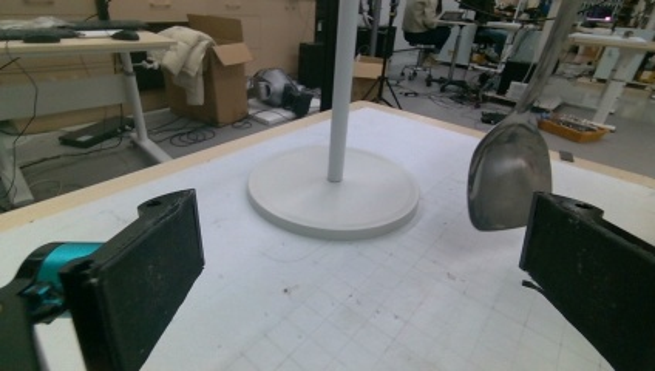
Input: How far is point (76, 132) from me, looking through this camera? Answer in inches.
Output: 79.0 in
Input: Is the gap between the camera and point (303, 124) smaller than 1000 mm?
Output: yes
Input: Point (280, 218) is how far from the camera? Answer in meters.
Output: 0.343 m
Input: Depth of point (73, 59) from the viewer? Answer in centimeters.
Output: 187.2 cm
